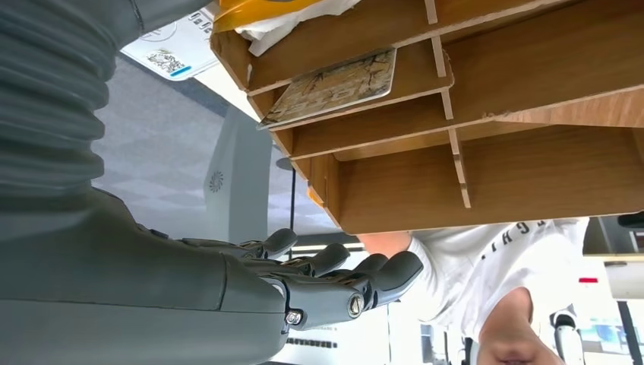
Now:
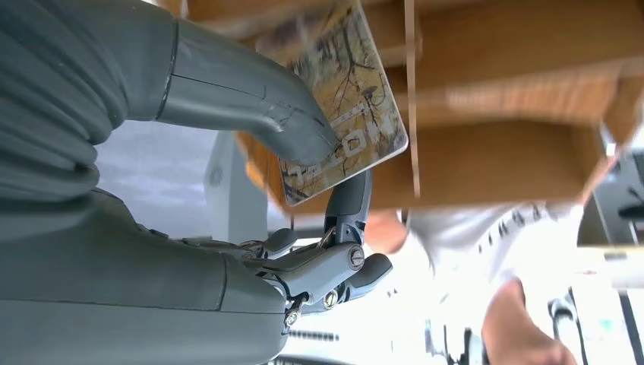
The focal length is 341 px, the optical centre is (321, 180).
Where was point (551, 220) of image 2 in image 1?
[557, 229]
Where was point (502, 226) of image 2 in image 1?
[506, 234]
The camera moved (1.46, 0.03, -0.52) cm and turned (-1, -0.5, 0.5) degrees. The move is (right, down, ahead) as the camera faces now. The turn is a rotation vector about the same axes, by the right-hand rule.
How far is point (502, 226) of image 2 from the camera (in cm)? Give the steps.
Match in image 1: (506, 234)
Lens distortion: small
With the camera's turn undone = (506, 234) rotated by (1, 0.5, -0.5) degrees = (510, 227)
Parallax in x = 510 - 502 = 8 px, too small to triangulate
Depth ≈ 68.5 cm
